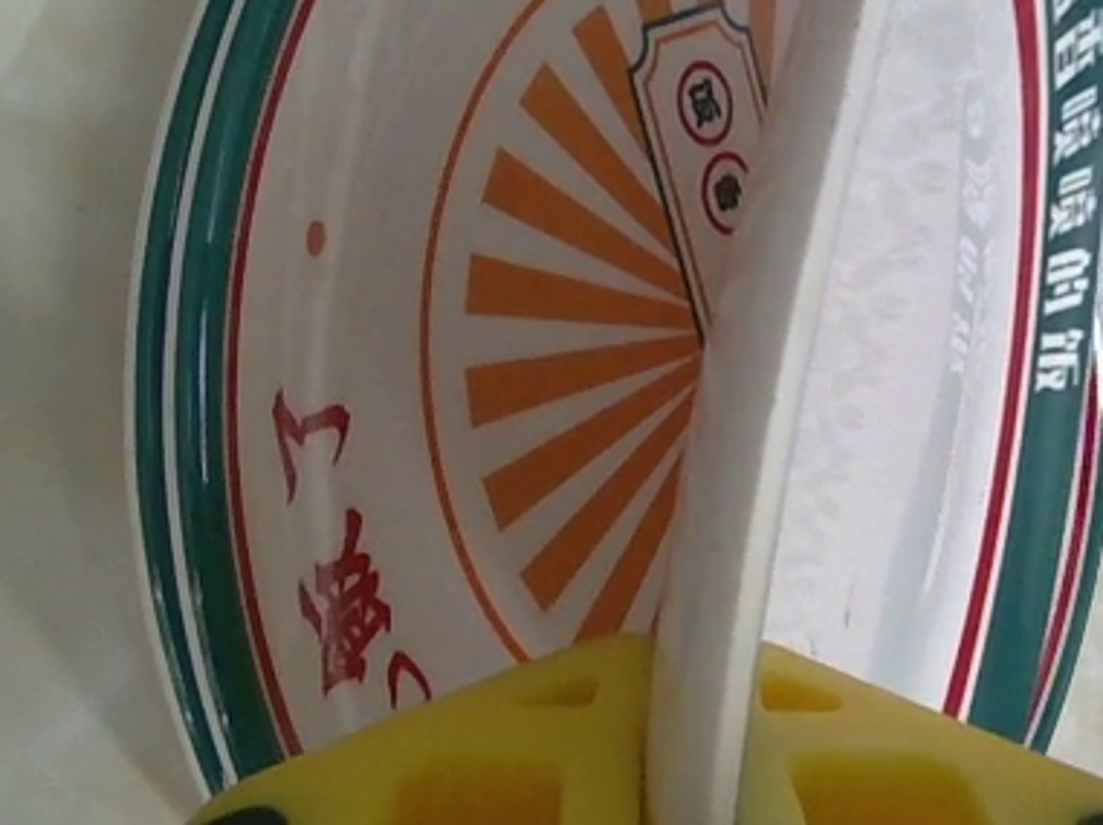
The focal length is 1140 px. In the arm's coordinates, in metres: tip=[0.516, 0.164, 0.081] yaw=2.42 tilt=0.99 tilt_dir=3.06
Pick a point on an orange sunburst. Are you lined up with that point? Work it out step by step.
Orange sunburst: pixel (490, 299)
Going straight down, the gripper lands at: (377, 619)
Offset right in the image ≈ 0.020 m
Offset up in the image ≈ 0.035 m
Image right, in the arm's axes = (cos(yaw), sin(yaw)) = (cos(2.42), sin(2.42)) = (-0.751, 0.661)
Image up, in the arm's axes = (-sin(yaw), cos(yaw)) = (-0.661, -0.751)
Move = offset right × image right + offset up × image up = 0.020 × (-0.751, 0.661) + 0.035 × (-0.661, -0.751) = (-0.038, -0.013) m
Target = tip + move = (0.516, 0.164) + (-0.038, -0.013) = (0.478, 0.151) m
Length of the move = √((-0.038)² + (-0.013)²) = 0.040 m
Lined up (within 0.02 m)? 0.040 ≥ 0.02, so no
